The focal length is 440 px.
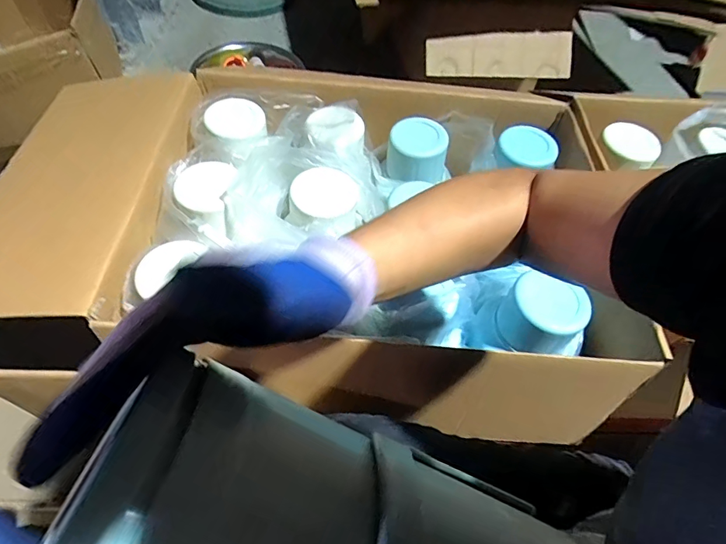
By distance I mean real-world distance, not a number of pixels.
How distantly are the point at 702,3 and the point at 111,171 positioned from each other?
6.126ft

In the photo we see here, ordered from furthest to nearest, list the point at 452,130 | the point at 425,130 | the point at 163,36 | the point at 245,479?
1. the point at 163,36
2. the point at 452,130
3. the point at 425,130
4. the point at 245,479

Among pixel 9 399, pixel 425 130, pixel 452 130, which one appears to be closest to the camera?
pixel 9 399

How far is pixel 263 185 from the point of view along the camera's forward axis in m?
0.734

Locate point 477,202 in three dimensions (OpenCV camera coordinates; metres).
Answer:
(0.082, -0.050, 0.321)

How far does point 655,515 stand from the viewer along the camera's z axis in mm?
233

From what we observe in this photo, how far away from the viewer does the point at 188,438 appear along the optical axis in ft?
0.585

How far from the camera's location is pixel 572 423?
2.068 ft

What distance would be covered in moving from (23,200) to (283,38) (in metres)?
1.284

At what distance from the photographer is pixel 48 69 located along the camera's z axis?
3.295 ft

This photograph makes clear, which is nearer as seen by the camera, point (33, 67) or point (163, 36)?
point (33, 67)

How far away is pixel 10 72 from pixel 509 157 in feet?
3.517

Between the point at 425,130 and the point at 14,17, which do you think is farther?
the point at 14,17

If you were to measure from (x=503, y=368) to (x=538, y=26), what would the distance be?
46.48 inches

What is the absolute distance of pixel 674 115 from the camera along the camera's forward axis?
35.38 inches

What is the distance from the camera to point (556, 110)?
821mm

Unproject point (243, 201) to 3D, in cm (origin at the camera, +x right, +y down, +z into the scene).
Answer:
(-16.6, -9.8, 61.8)

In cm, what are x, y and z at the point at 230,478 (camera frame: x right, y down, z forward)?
(-5.4, 8.4, 18.0)

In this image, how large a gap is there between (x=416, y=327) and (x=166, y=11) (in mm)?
1759

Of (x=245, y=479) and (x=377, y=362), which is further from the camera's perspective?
(x=377, y=362)

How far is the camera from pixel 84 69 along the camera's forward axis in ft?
3.456

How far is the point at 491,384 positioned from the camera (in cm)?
57.2

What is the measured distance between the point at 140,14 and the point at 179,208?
1.459m
